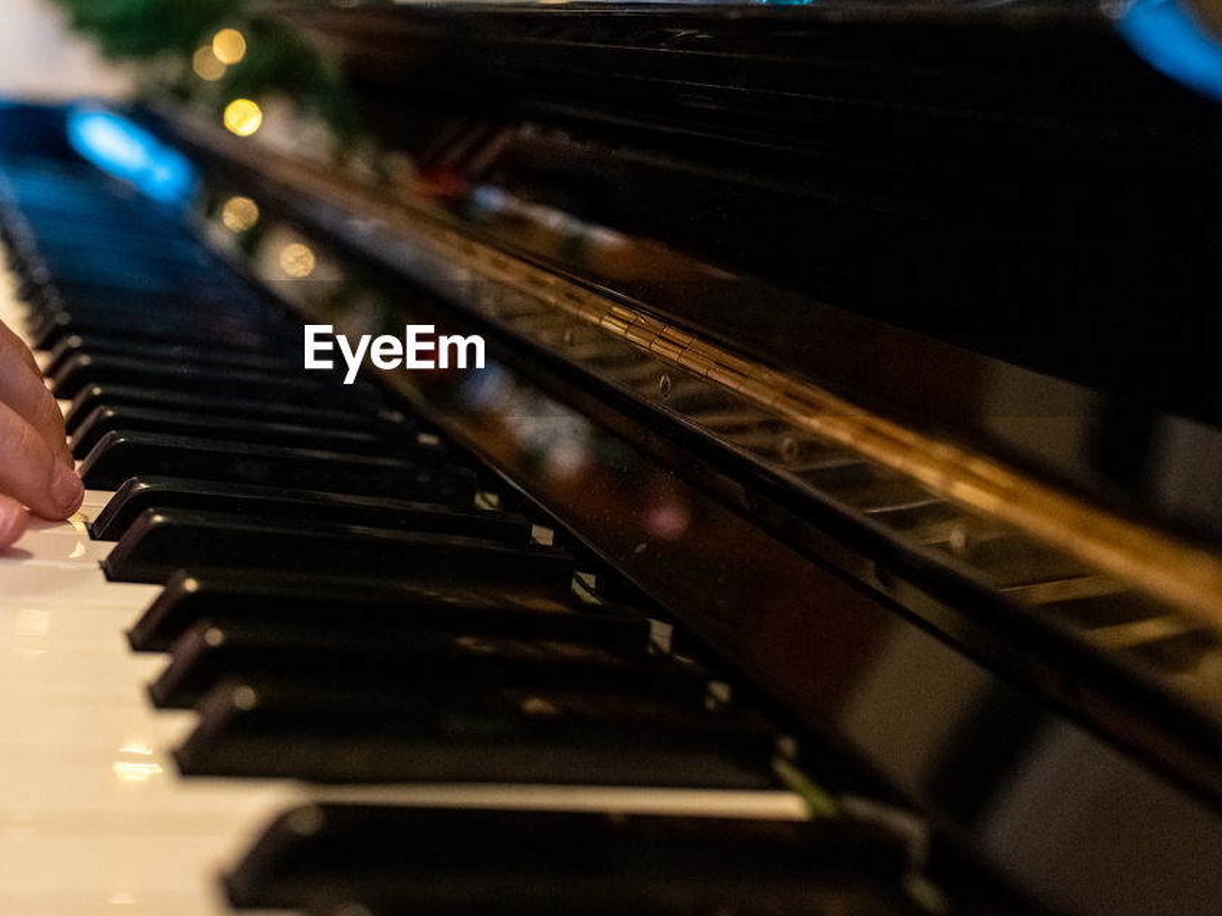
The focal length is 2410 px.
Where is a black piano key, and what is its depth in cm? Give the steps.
Location: (544, 857)
Endpoints: (224, 875), (909, 852)
Size in the image = √((909 - 224)² + (875 - 852)²) = 685 px
Physical size ≈ 9.2 cm
Distance from the camera = focal length × physical size / size in the image = 2410 × 9.2 / 685 = 32.4 cm
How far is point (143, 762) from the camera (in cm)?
34.3
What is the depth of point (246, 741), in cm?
34.4
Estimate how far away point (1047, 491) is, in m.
0.362
